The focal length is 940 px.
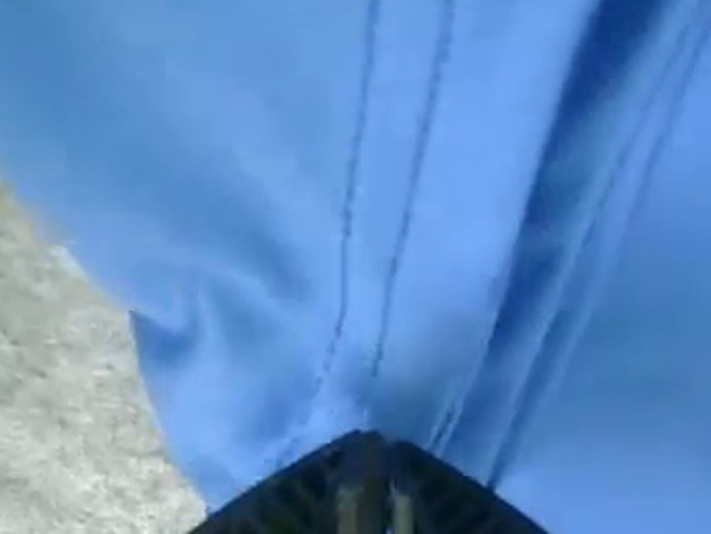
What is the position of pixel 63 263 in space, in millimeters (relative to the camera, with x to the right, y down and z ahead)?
(-43, 0, 142)

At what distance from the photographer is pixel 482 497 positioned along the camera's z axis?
0.115m

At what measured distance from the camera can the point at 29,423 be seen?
0.164 metres

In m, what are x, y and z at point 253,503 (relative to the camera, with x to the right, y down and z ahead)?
(-0.012, 0.028, 0.112)

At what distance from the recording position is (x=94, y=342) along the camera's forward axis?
0.493ft

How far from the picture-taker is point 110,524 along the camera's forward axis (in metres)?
0.176

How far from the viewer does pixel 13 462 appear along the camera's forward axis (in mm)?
170

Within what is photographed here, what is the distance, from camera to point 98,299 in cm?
14.5

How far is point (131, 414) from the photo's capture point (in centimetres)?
15.9

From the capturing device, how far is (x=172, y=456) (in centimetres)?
16.0

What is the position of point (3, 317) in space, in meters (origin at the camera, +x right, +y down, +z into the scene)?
(-0.055, 0.008, 0.151)

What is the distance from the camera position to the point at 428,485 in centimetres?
11.9

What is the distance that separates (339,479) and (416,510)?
11 mm
